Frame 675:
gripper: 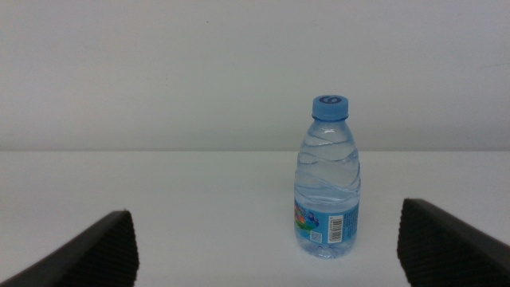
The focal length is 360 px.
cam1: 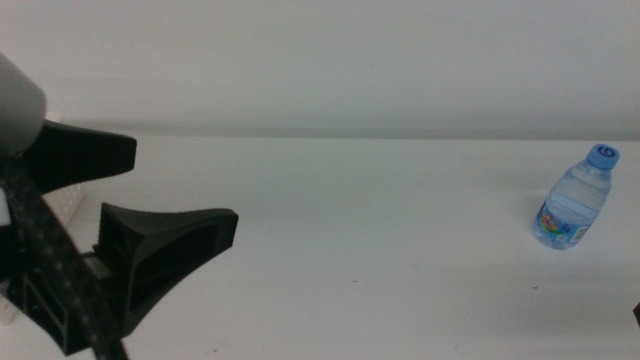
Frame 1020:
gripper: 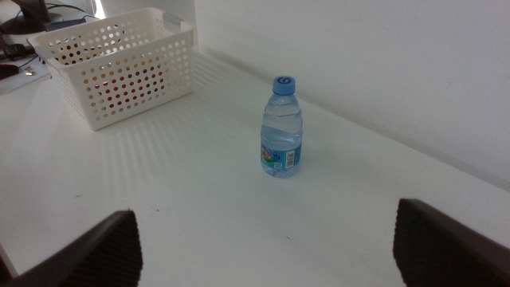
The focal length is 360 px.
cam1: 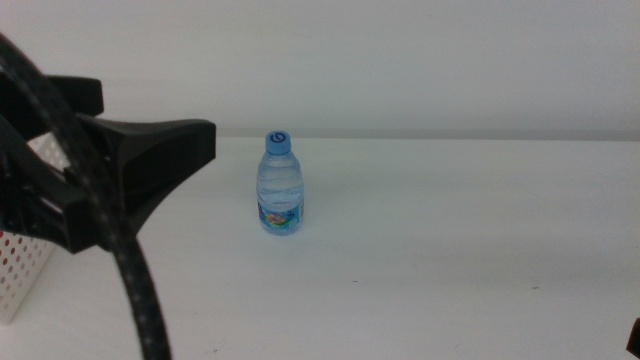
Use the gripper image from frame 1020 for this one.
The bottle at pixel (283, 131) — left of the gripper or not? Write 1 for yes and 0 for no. 0
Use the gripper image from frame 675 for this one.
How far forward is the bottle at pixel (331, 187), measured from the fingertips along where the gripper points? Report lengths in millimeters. About 203 millimeters.
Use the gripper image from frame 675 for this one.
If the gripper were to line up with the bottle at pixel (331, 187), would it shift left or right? Right, no doubt.
